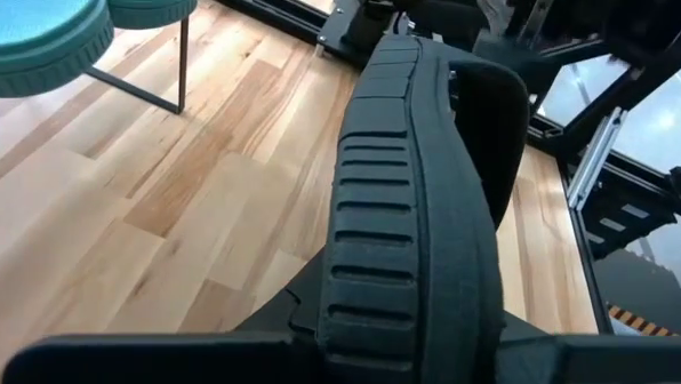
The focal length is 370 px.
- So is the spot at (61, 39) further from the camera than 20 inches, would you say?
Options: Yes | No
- No
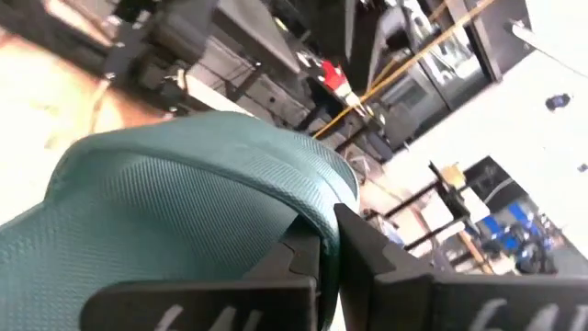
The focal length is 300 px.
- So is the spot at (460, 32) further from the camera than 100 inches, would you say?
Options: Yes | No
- Yes
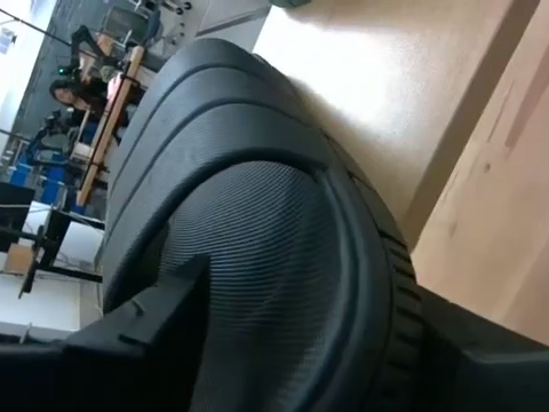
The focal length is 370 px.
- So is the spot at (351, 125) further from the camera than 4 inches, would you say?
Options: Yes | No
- Yes
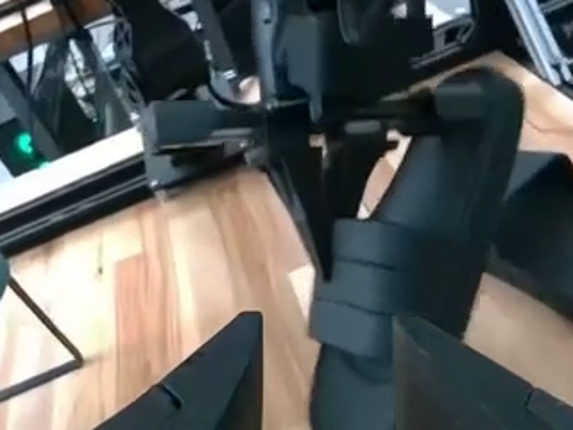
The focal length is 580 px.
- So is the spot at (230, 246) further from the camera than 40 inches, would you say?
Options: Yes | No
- No
